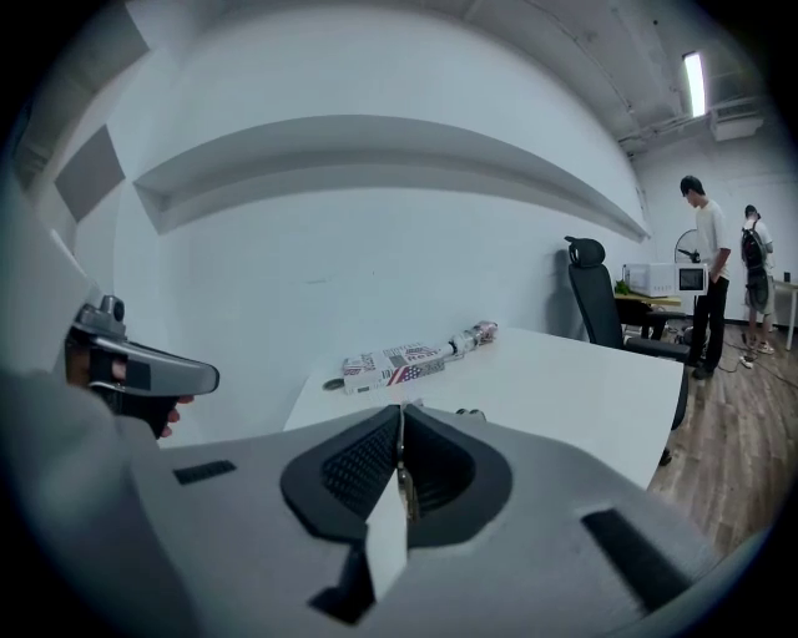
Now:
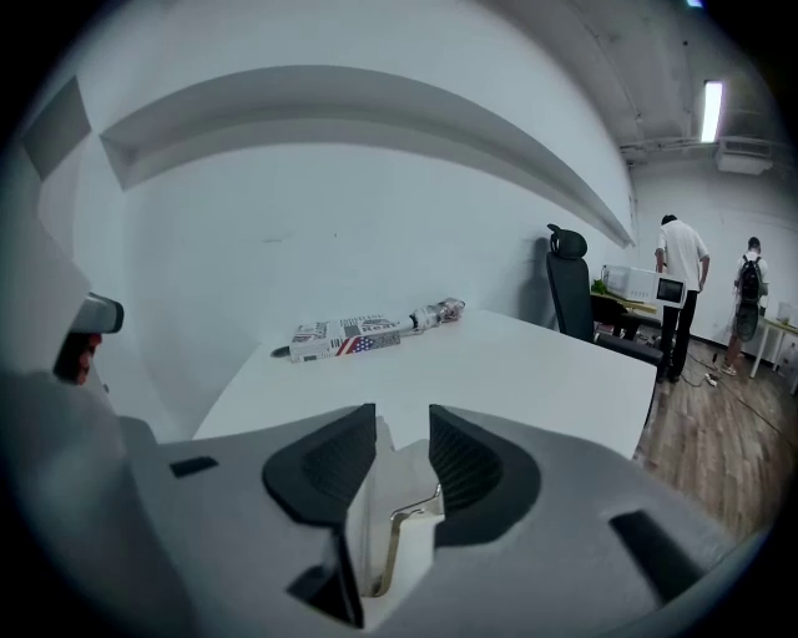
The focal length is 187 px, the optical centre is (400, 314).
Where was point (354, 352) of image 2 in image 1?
[404, 380]
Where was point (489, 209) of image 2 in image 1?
[508, 232]
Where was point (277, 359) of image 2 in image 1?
[331, 392]
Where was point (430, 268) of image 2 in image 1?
[461, 295]
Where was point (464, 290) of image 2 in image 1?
[495, 312]
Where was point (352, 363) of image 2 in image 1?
[401, 391]
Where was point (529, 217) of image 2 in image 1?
[545, 232]
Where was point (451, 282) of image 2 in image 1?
[481, 305]
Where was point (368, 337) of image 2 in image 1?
[415, 366]
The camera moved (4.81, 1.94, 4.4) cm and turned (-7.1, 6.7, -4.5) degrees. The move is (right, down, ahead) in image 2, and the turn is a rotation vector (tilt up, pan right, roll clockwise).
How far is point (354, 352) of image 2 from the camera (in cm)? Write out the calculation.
In image 1: (404, 380)
Lens distortion: small
Corrected for the turn = (404, 380) rotated by (7.1, -6.7, 4.5) degrees = (378, 354)
Parallax in x = 378 - 354 = 24 px
Pixels from centre = 378 - 400 = -22 px
Depth = (focal length × move right - pixels from centre × move ahead) / parallax = (187 × 4.81 - (-22) × 4.4) / 24 = (899.47 - (-96.8)) / 24 = 996.27 / 24 = 41.5 cm
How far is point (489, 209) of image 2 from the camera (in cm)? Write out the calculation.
In image 1: (508, 232)
Lens distortion: too large to triangulate
Estimated depth ≈ 68.8 cm
